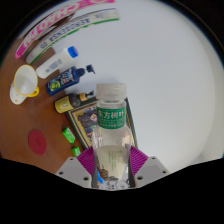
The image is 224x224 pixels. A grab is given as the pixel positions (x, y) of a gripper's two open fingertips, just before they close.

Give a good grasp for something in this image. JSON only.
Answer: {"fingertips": [[64, 140], [69, 128]]}

